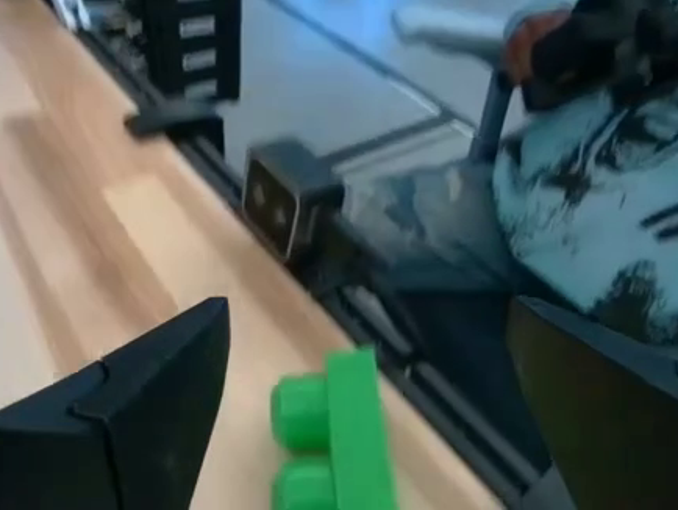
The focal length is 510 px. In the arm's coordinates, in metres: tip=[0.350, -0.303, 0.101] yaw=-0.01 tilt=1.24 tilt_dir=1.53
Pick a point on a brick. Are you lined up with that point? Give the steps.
Brick: pixel (331, 432)
Where the gripper would land if lowered vertically: (345, 471)
Gap right in the image ≈ -0.004 m
Gap up in the image ≈ 0.012 m
Image right, in the arm's axes = (cos(yaw), sin(yaw)) = (cos(-0.01), sin(-0.01)) = (1.000, -0.010)
Image up, in the arm's axes = (-sin(yaw), cos(yaw)) = (0.010, 1.000)
Move = gap right * image right + gap up * image up = -0.004 * (1.000, -0.010) + 0.012 * (0.010, 1.000) = (-0.004, 0.012) m
Goal = tip + move = (0.350, -0.303) + (-0.004, 0.012) = (0.346, -0.291) m
Distance to move = sqrt((-0.004)^2 + 0.012^2) = 0.013 m
Lined up (within 0.02 m)? 0.013 < 0.02, so yes
